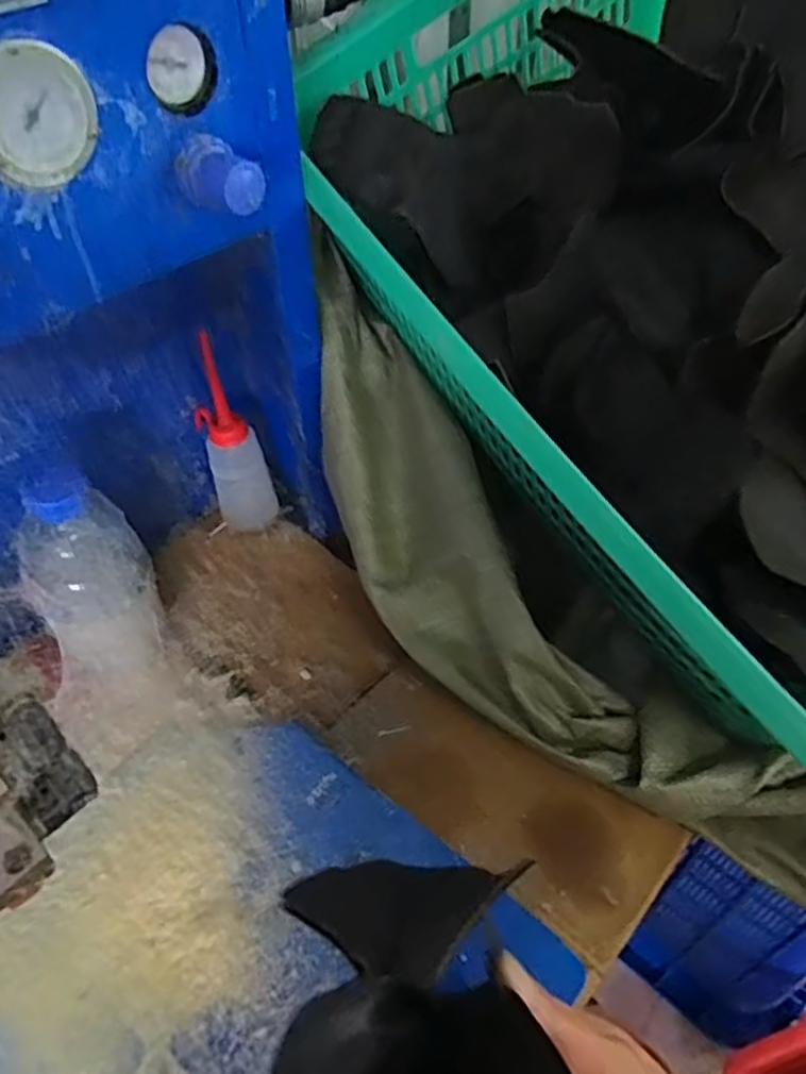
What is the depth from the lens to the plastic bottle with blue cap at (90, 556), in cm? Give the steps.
Edges: (35, 474), (142, 667)
Physical size across the line of sight: about 16.2 cm
Size in pixels = sqrt((142 - 35)^2 + (667 - 474)^2) = 221 px
Focal length: about 740 px
Depth = focal length * physical size / size in pixels = 740 * 16.2 / 221 = 54.2 cm
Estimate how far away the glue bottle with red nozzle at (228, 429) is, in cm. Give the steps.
Edges: (199, 333), (257, 531)
Physical size across the line of sight: about 17.9 cm
Size in pixels = sqrt((257 - 199)^2 + (531 - 333)^2) = 206 px
Depth = focal length * physical size / size in pixels = 740 * 17.9 / 206 = 64.3 cm
